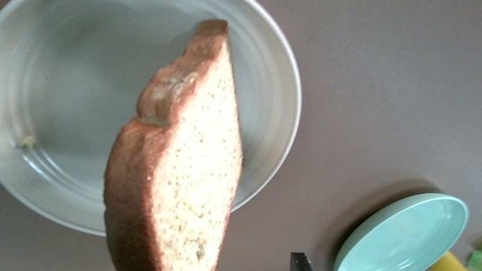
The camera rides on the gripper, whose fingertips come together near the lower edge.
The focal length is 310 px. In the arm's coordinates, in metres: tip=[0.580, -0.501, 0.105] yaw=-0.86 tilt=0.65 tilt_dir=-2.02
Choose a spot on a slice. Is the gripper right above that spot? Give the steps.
Slice: pixel (173, 170)
Spot straight below the gripper: (219, 258)
Offset right in the image ~ -0.014 m
Offset up in the image ~ 0.080 m
Image right, in the arm's axes = (cos(yaw), sin(yaw)) = (cos(-0.86), sin(-0.86)) = (0.652, -0.758)
Image up, in the arm's axes = (-sin(yaw), cos(yaw)) = (0.758, 0.652)
Move = offset right * image right + offset up * image up = -0.014 * (0.652, -0.758) + 0.080 * (0.758, 0.652) = (0.052, 0.063) m
New position = tip + move = (0.580, -0.501) + (0.052, 0.063) = (0.632, -0.438) m
Distance to move = sqrt(0.052**2 + 0.063**2) = 0.082 m
Lined up (within 0.02 m)? 0.082 >= 0.02, so no
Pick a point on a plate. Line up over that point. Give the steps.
Plate: pixel (401, 240)
Spot straight below the gripper: (219, 258)
Offset right in the image ~ 0.275 m
Offset up in the image ~ -0.231 m (measured parallel to the ground, though from here the point appears above the landing spot)
Image right, in the arm's axes = (cos(yaw), sin(yaw)) = (cos(-0.86), sin(-0.86)) = (0.652, -0.758)
Image up, in the arm's axes = (-sin(yaw), cos(yaw)) = (0.758, 0.652)
Move = offset right * image right + offset up * image up = 0.275 * (0.652, -0.758) + (-0.231) * (0.758, 0.652) = (0.004, -0.359) m
New position = tip + move = (0.580, -0.501) + (0.004, -0.359) = (0.584, -0.860) m
Distance to move = sqrt(0.004**2 + (-0.359)**2) = 0.359 m
Already lined up (within 0.02 m)? 0.359 >= 0.02, so no
